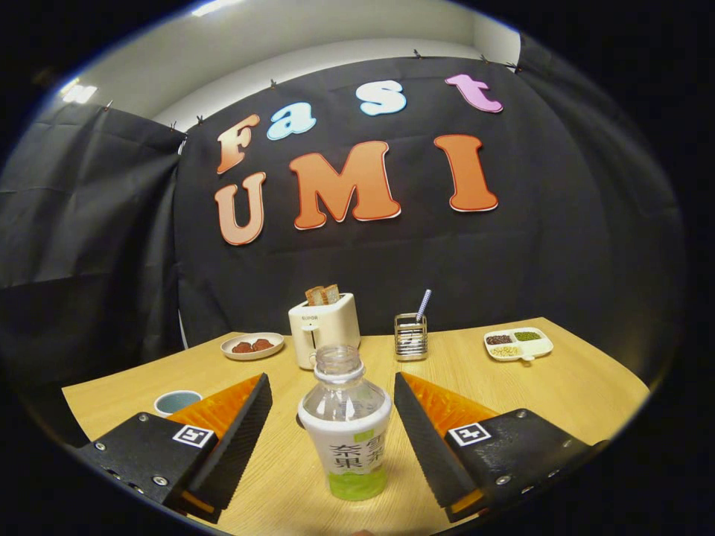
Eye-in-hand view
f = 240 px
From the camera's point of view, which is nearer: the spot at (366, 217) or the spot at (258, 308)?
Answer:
the spot at (366, 217)
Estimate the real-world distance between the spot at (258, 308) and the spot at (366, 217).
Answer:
approx. 50.6 cm
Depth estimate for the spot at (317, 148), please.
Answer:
approx. 70.1 cm
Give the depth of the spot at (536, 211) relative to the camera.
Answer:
approx. 54.5 cm
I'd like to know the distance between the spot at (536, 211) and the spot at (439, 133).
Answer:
approx. 38.4 cm
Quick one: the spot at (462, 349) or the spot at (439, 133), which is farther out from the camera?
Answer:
the spot at (439, 133)
